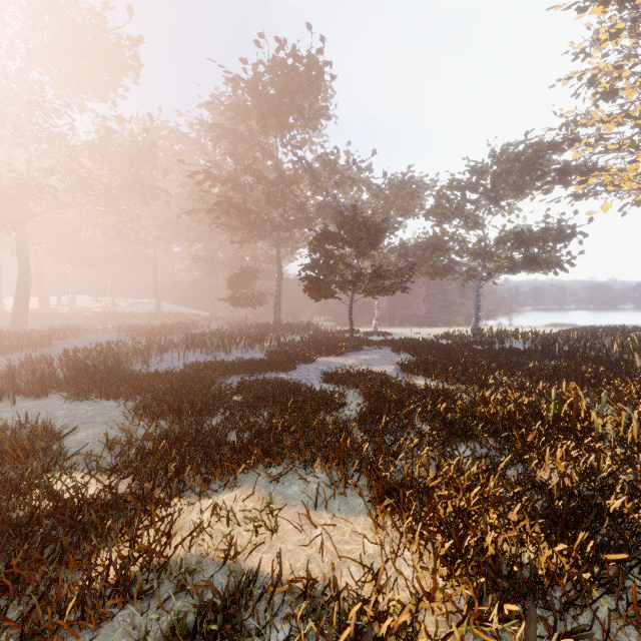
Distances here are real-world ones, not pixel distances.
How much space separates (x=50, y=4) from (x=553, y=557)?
160ft

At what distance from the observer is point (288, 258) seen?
210ft

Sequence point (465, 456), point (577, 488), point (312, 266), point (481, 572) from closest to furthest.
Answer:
1. point (481, 572)
2. point (577, 488)
3. point (465, 456)
4. point (312, 266)

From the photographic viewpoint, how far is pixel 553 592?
3.38 m

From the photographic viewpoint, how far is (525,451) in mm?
6438

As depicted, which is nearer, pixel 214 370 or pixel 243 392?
pixel 243 392

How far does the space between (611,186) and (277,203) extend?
2806 cm

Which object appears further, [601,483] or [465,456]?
[465,456]

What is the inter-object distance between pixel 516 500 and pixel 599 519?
92 cm

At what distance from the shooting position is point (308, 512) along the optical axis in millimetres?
4684

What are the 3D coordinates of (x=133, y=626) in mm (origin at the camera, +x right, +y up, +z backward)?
(-1780, -2916, -3055)

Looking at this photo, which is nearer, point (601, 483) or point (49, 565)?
point (49, 565)

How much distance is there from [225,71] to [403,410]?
103ft

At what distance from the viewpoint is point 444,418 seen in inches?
314

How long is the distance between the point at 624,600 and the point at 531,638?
2.47 metres

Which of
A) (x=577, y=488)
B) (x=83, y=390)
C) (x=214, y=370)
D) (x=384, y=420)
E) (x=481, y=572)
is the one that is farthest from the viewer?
(x=214, y=370)

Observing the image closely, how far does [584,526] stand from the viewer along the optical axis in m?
3.86

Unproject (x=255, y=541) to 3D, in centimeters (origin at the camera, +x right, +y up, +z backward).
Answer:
(-78, -268, -388)

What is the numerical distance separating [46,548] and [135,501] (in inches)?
41.2

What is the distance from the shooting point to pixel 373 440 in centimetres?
644

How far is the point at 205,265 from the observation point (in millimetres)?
55094

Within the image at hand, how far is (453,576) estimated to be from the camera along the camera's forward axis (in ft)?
11.2

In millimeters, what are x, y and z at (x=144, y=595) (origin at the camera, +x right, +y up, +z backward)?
(-1831, -2863, -3338)
